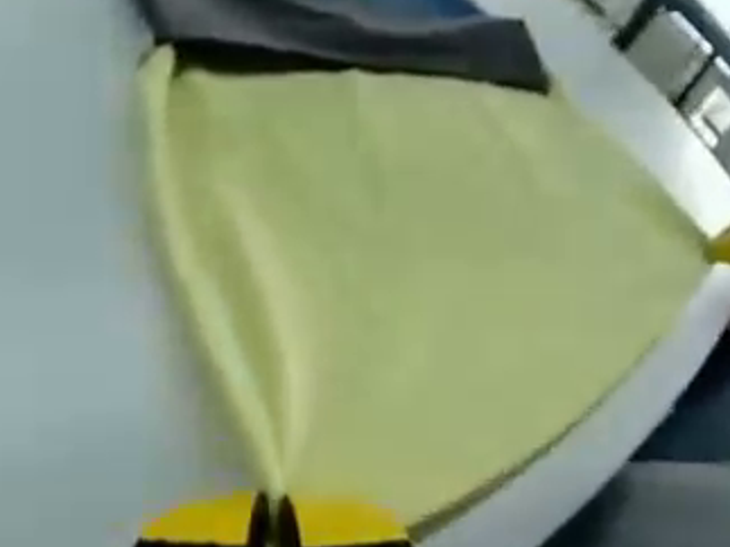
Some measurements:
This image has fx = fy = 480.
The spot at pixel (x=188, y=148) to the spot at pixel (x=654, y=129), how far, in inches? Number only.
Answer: 18.5
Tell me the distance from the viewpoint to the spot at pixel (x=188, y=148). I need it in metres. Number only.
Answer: 0.193
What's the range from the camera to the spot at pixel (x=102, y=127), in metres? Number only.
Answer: 0.182
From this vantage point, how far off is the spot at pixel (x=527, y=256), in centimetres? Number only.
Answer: 23.1
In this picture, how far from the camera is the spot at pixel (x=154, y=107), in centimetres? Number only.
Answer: 19.5
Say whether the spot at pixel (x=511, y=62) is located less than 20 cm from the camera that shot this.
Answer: nope
